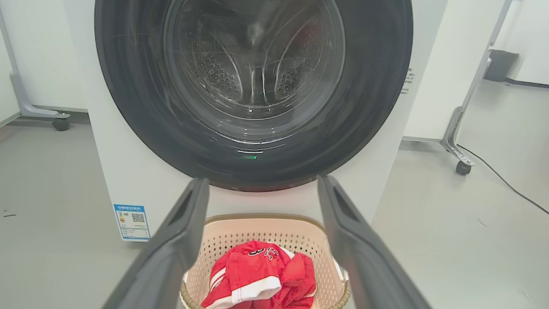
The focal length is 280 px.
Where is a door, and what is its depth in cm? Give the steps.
Pixel: (383, 49)
Endpoints: (100, 63), (408, 63)
Span in pixels = 408 - 100 = 308 px
Real span ≈ 48.6 cm
Distance from the camera = focal length * real span / span in pixels = 280 * 48.6 / 308 = 44.2 cm
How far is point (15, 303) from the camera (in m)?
0.503
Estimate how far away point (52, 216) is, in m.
0.696
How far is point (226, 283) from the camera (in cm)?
48.7
